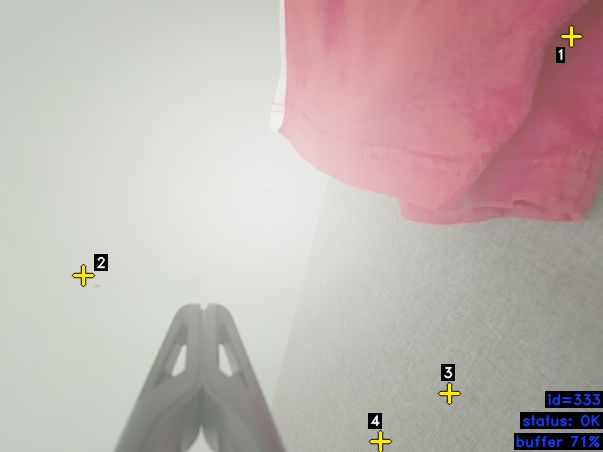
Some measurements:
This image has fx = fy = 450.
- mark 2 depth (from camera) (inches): 25.7
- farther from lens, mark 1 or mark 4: mark 4
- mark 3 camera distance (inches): 8.4
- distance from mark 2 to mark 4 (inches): 21.6
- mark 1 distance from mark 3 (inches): 5.7
